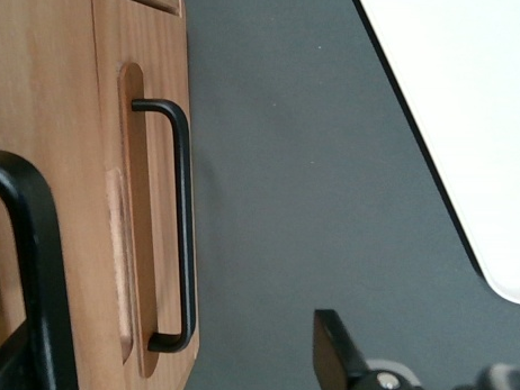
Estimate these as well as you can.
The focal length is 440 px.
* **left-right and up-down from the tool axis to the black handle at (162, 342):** Left: 2.2cm, down: 8.2cm.
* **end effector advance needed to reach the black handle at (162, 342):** 13.0cm.
